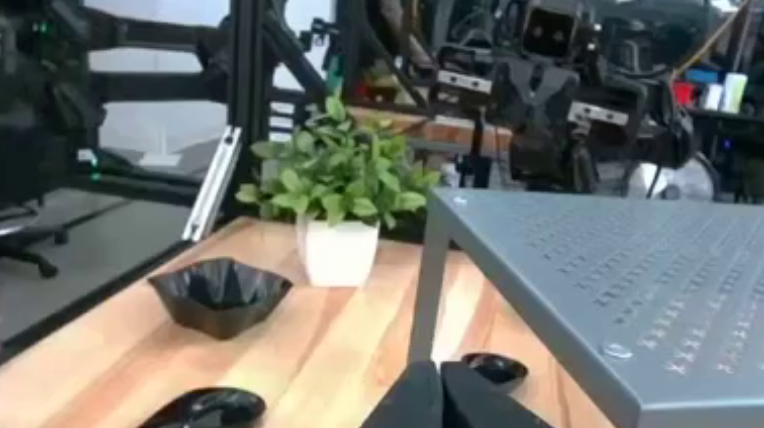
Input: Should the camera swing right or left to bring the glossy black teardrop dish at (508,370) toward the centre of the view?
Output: right
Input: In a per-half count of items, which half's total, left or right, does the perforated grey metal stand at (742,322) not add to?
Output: left
